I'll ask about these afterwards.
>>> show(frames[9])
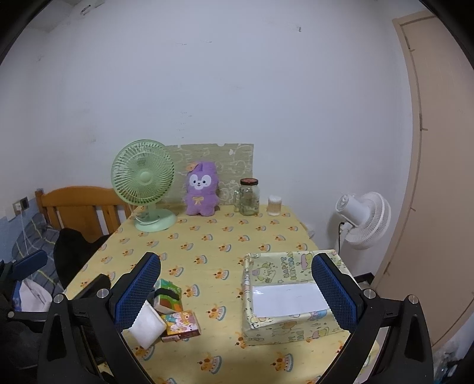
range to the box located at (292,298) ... 33.0 centimeters
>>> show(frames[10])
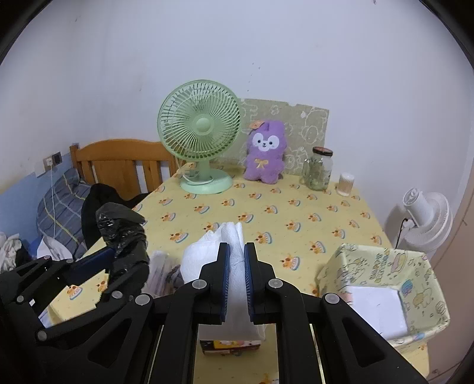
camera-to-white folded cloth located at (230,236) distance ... 12.3 centimeters
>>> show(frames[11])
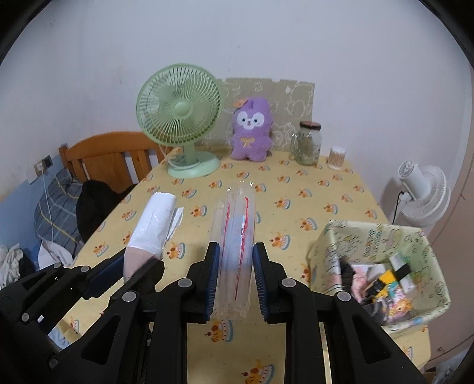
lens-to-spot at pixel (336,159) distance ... 53.1 centimeters
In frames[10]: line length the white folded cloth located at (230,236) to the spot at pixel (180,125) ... 36.1 centimeters
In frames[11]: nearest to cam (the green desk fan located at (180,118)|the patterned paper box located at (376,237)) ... The patterned paper box
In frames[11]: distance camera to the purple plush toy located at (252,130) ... 54.6 centimeters
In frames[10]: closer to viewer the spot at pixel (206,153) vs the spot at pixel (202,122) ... The spot at pixel (202,122)
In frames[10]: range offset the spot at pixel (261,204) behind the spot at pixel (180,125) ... 10.6 centimeters
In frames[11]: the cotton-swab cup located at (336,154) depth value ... 51.9 centimeters
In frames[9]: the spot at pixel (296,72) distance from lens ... 62.3 centimeters
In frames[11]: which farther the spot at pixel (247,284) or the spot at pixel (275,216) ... The spot at pixel (275,216)
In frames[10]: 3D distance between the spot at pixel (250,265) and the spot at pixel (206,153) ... 41.3 centimeters
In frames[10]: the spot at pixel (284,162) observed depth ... 67.5 centimeters
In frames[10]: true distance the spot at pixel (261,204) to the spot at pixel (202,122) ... 26.3 centimeters
